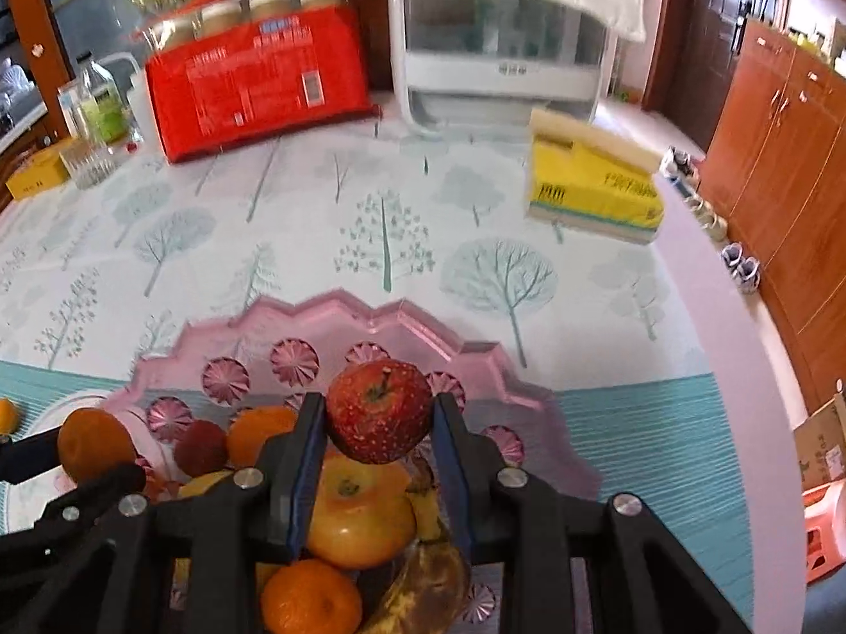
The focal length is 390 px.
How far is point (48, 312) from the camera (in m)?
0.318
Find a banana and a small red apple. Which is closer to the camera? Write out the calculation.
Banana: at (409, 610), depth ≈ 13.0 cm
Small red apple: at (379, 410), depth ≈ 10.2 cm
Depths: 10.2 < 13.0
Closer: small red apple
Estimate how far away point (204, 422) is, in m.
0.188
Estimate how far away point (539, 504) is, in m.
0.065
